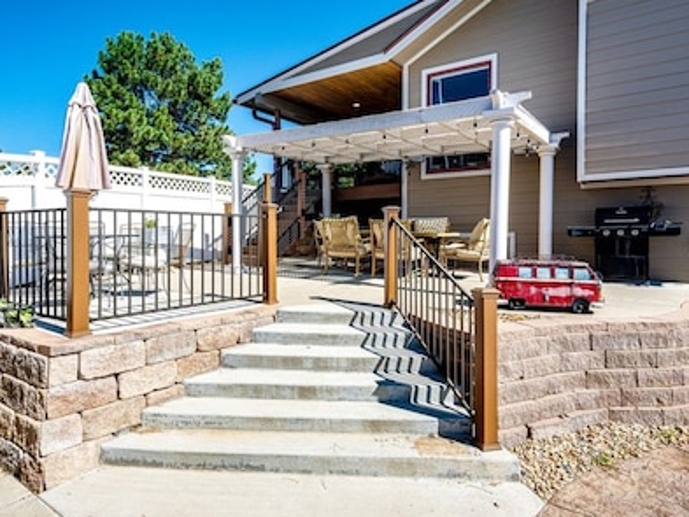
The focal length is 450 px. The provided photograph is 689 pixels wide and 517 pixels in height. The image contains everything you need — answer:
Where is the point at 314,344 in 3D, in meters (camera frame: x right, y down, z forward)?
(-0.29, 0.80, 4.19)

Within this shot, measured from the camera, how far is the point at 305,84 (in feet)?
34.9

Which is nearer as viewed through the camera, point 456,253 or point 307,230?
point 456,253

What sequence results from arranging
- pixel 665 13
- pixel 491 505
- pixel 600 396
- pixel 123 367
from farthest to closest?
pixel 665 13 → pixel 600 396 → pixel 123 367 → pixel 491 505

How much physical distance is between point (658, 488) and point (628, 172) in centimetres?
560

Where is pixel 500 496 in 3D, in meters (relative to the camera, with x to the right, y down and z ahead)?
(0.96, 1.49, 2.82)

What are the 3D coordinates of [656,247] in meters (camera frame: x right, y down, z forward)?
(5.07, -0.16, 7.57)

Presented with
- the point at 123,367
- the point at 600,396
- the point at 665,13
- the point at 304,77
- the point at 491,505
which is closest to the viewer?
the point at 491,505

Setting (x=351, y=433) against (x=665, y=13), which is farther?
(x=665, y=13)

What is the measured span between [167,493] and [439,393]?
207 cm

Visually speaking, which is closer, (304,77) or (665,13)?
(665,13)

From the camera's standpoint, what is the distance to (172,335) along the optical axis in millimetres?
3619

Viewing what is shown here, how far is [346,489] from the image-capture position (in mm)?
2814

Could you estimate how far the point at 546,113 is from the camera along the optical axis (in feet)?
27.2

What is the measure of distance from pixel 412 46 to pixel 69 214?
8.09m

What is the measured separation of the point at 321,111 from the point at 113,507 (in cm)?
1165

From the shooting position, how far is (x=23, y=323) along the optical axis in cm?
355

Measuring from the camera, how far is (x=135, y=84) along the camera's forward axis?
18.4 meters

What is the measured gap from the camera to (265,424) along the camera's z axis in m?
3.29

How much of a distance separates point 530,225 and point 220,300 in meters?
5.96

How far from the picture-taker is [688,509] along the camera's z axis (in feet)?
9.16

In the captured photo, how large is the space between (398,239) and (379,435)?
2271mm

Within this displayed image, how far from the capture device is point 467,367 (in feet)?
12.1
